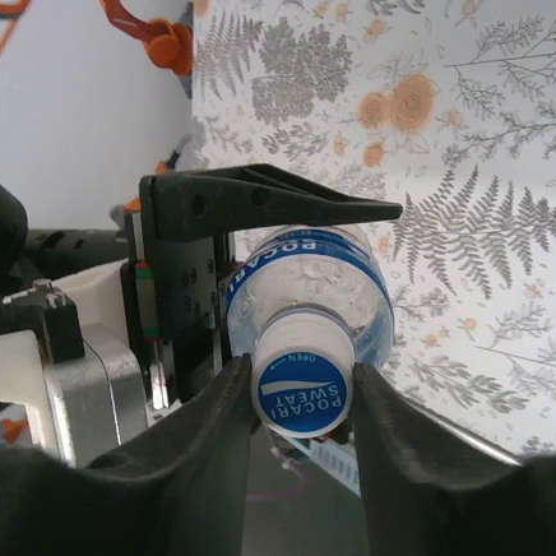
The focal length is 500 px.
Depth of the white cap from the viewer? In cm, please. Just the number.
13.2

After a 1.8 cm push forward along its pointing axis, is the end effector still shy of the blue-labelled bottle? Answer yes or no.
Yes.

